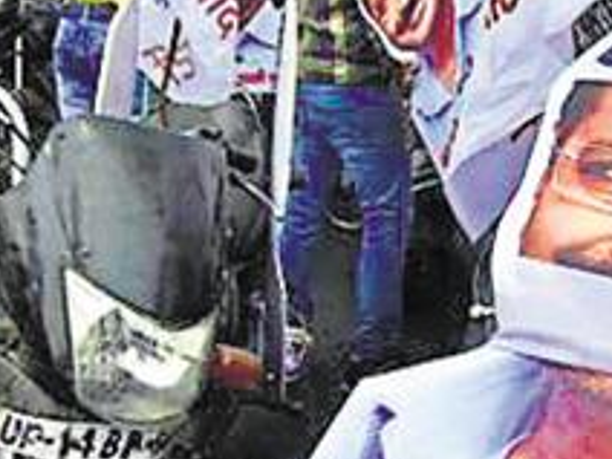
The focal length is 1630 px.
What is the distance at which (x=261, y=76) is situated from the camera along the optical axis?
573 cm

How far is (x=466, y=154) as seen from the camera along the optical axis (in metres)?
2.53

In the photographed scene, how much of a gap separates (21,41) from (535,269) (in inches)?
185

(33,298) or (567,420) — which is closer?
(567,420)

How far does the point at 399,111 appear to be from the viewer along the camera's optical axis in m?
4.75

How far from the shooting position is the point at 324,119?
473 cm

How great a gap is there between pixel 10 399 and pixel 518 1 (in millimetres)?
1028

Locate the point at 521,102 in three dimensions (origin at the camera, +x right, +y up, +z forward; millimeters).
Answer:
(333, 197, 2539)

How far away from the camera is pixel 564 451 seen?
148 cm

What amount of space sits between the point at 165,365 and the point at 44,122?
370 centimetres

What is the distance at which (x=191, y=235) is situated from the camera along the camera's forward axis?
2.37 m

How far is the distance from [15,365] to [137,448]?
0.24m

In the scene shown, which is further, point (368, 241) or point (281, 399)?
point (368, 241)

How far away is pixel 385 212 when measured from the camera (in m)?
4.77

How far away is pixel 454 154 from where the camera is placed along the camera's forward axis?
102 inches

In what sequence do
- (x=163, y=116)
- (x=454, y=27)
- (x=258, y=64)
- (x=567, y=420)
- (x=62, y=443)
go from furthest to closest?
(x=258, y=64), (x=454, y=27), (x=163, y=116), (x=62, y=443), (x=567, y=420)

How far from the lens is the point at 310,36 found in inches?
181

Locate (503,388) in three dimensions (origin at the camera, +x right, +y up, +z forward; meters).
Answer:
(0.19, -0.15, 1.56)

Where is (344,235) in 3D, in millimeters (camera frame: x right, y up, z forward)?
(152, -21, 6430)

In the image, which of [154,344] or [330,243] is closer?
[154,344]

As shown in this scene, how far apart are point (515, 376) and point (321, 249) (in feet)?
15.3

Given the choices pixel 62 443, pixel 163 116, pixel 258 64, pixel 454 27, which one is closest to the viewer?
pixel 62 443

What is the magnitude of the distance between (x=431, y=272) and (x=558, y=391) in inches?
166
